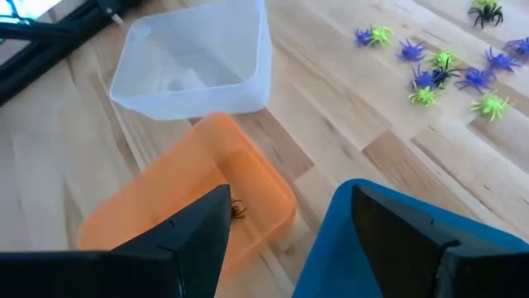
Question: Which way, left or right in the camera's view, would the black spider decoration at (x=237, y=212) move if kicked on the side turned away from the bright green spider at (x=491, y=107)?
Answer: right

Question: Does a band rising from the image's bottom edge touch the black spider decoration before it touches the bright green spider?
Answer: yes

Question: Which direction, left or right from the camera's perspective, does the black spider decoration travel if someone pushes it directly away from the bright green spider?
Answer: left

